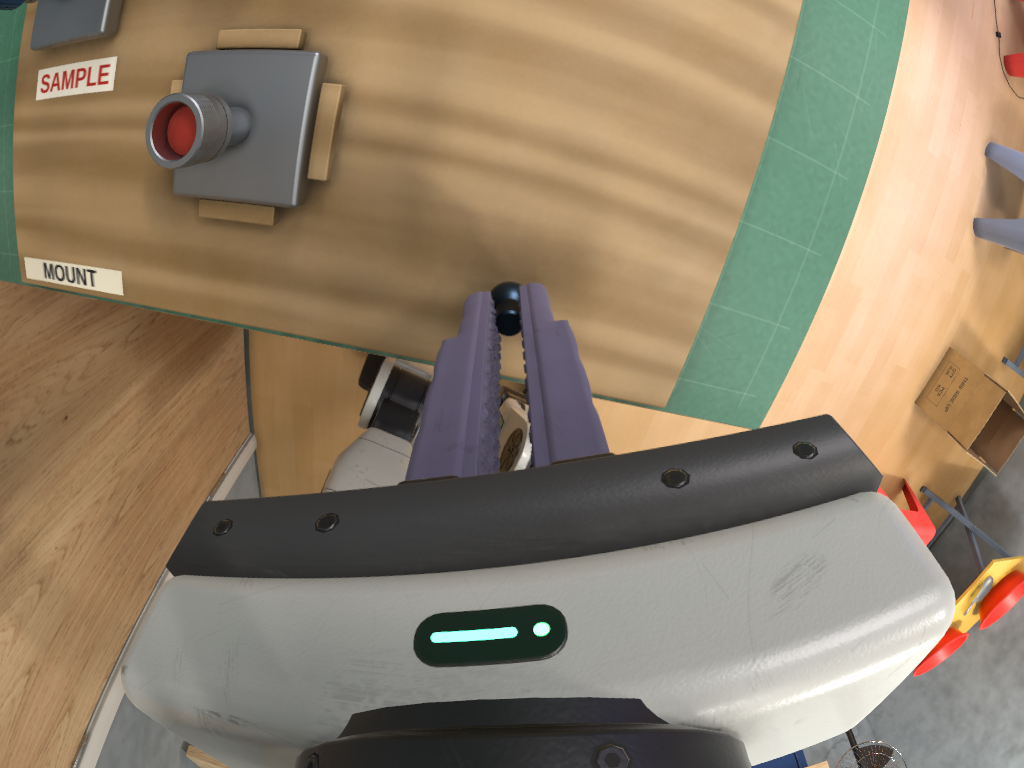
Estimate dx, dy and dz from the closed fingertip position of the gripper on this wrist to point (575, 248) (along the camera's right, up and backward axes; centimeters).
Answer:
(3.2, 3.5, -1.7)

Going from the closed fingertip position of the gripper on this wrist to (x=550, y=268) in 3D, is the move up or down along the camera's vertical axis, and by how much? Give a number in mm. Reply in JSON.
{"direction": "up", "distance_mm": 26}

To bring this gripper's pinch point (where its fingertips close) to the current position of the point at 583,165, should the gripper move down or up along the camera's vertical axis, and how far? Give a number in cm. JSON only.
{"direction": "up", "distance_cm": 7.0}

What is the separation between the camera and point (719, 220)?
21.5 cm

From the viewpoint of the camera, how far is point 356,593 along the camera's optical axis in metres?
0.061

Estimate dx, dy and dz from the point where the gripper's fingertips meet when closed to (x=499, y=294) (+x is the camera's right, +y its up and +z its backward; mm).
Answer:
(-4, 9, -1)

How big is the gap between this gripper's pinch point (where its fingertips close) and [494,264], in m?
0.035

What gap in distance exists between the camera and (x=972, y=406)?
3.489 ft

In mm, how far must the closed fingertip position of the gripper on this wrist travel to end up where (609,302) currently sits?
61

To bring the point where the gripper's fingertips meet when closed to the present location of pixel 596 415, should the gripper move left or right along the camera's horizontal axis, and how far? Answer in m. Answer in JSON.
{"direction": "right", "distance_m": 0.021}

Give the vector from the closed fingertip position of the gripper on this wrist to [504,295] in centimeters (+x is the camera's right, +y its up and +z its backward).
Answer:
(-0.2, 0.8, -0.1)

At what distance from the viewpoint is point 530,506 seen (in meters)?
0.073

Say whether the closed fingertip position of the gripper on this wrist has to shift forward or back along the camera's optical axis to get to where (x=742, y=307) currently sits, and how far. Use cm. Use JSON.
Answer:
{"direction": "forward", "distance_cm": 4.5}

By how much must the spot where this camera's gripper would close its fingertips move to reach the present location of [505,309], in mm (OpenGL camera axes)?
(-1, 0, 11)

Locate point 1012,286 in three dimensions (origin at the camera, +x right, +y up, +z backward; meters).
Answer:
(1.910, 0.372, -1.077)

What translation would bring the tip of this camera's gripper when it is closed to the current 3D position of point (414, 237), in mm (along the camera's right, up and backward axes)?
(-46, 40, -13)

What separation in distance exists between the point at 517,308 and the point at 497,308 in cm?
1.0

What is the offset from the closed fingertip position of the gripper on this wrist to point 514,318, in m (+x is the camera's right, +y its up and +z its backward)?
(0.002, -0.004, 0.011)

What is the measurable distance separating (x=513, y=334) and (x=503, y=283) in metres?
0.028
